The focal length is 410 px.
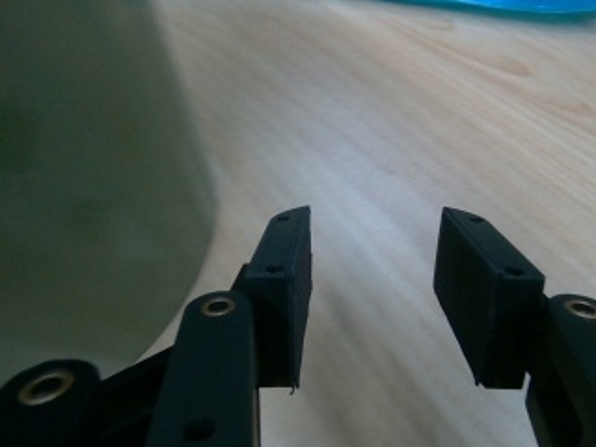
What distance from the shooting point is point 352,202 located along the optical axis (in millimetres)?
171

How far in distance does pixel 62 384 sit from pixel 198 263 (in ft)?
0.35

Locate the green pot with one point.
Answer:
(53, 187)

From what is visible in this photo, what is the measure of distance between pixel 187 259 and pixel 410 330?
8.8 cm

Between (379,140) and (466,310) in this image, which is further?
(379,140)

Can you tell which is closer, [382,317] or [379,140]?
[382,317]

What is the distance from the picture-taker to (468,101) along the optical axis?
7.48 inches

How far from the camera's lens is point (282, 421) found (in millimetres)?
134

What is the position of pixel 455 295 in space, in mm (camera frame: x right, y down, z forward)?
(34, 16, 86)

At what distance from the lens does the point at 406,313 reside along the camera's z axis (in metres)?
0.15

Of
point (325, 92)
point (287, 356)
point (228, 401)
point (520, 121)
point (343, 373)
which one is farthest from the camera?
point (325, 92)

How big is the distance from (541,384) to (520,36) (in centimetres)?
20.7

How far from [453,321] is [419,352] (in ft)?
0.19

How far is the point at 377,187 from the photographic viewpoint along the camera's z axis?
17.3 cm

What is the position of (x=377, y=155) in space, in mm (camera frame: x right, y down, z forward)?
(36, -31, 181)

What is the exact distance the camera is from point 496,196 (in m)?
0.16

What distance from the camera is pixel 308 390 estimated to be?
0.14 meters

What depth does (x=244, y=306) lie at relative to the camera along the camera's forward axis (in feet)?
0.23
